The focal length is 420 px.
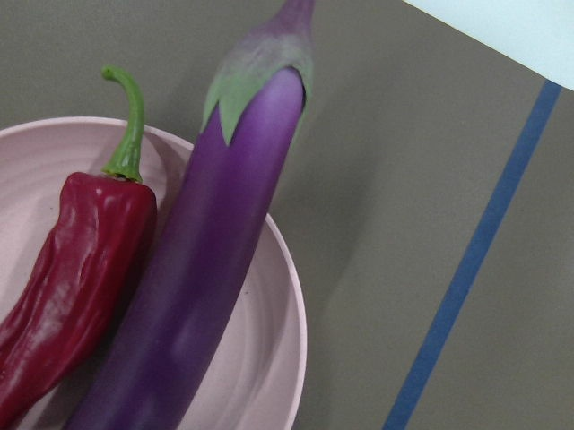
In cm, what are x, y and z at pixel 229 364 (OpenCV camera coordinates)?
(-2.8, 7.1, 20.0)

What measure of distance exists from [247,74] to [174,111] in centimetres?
8.6

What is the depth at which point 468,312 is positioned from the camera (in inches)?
8.45

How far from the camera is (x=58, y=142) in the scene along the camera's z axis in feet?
0.638

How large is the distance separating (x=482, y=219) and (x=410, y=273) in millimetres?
49

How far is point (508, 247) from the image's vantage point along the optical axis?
22.0 cm

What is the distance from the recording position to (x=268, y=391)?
190 millimetres

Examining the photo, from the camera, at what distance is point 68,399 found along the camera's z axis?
0.645 feet

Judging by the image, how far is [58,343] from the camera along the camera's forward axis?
166 millimetres

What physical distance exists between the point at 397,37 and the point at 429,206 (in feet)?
0.317

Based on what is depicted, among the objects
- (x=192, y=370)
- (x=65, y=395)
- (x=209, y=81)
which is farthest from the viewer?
(x=209, y=81)

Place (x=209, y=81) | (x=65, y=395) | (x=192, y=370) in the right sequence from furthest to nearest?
(x=209, y=81)
(x=65, y=395)
(x=192, y=370)

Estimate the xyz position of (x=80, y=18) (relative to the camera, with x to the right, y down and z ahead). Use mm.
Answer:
(-112, -108, 225)

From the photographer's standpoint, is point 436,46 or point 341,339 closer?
point 341,339

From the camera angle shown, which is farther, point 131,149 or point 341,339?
point 341,339

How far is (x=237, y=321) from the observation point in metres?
0.203

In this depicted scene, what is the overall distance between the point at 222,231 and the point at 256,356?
0.249ft

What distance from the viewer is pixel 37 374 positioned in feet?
0.545

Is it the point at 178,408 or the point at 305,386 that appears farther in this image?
the point at 305,386

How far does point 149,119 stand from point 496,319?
0.209 meters

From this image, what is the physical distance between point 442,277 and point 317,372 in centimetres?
8.0

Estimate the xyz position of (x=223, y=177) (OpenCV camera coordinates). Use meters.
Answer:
(-0.023, -0.014, 0.152)

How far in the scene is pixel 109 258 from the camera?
166mm
